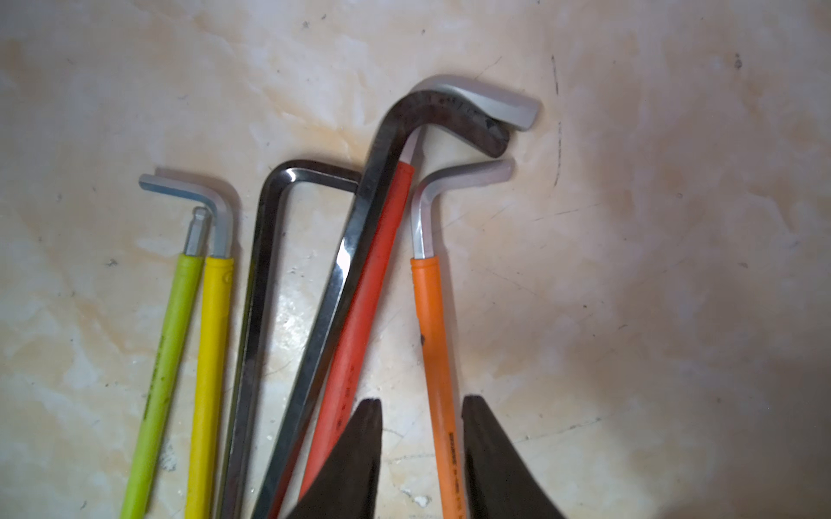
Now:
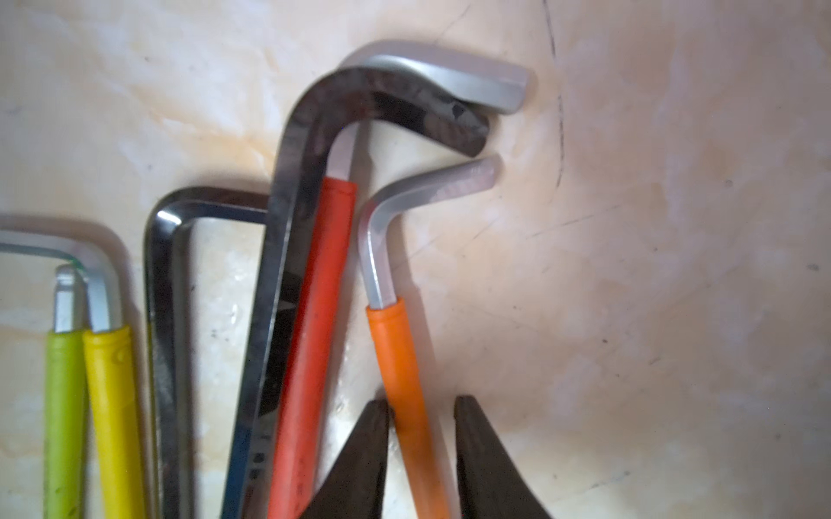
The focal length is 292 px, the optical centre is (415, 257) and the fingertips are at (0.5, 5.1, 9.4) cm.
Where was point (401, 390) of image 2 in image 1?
[431, 324]
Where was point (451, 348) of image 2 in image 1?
[468, 300]
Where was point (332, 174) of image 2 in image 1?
[403, 160]
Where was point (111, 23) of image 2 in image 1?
[259, 46]
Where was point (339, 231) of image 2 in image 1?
[400, 201]
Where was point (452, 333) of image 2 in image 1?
[470, 289]
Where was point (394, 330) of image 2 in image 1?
[430, 276]
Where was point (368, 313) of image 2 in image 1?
[412, 262]
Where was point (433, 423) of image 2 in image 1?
[450, 358]
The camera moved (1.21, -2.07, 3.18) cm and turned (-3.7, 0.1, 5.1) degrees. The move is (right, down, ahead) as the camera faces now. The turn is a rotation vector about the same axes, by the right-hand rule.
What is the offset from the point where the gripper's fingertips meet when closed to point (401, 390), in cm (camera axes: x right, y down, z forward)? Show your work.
Match in image 1: (431, 324)
Lens distortion: small
Corrected for the turn = (431, 324) rotated by (3.7, -0.1, -5.1) degrees = (435, 303)
Parallax in y = 303 - 390 = -87 px
Pixels from centre = 303 - 257 = 46 px
Depth = (focal length * move down - pixels from centre * move ahead) / parallax = (292 * (-2.07) - 46 * 3.18) / (-87) = (-604.44 - 146.28) / (-87) = -750.72 / (-87) = 8.6 cm
Right of the camera ~ -0.4 cm
Down from the camera ~ 3.7 cm
Offset = (right, down, depth) - fingertips = (-0.4, 3.7, 8.6) - (0.5, 5.1, 9.4) = (-0.9, -1.4, -0.8) cm
Between the fingers? maybe
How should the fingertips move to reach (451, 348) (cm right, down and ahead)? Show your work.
Match in image 1: (468, 300)
Lens distortion: small
Corrected for the turn = (468, 300) rotated by (3.7, -0.1, -5.1) degrees = (470, 276)
Parallax in y = 276 - 348 = -72 px
Pixels from centre = 276 - 257 = 19 px
Depth = (focal length * move down - pixels from centre * move ahead) / parallax = (292 * (-2.07) - 19 * 3.18) / (-72) = (-604.44 - 60.42) / (-72) = -664.86 / (-72) = 9.2 cm
Right of the camera ~ 1.2 cm
Down from the camera ~ 2.7 cm
Offset = (right, down, depth) - fingertips = (1.2, 2.7, 9.2) - (0.5, 5.1, 9.4) = (0.7, -2.4, -0.2) cm
Between the fingers? no
